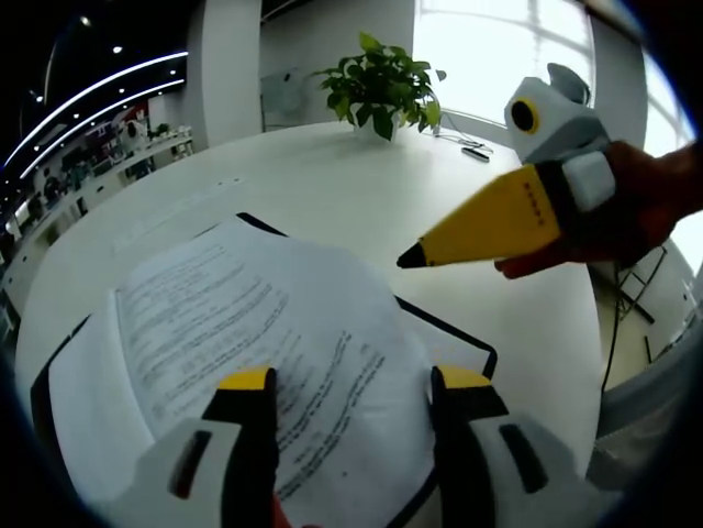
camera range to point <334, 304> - 15.9 cm
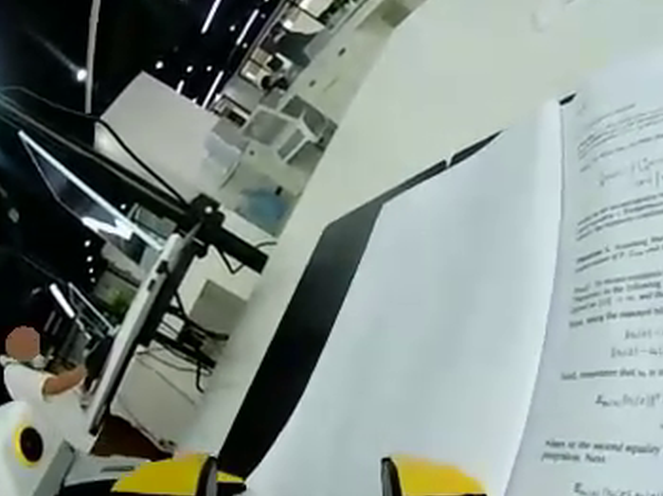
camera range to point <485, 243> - 19.5 cm
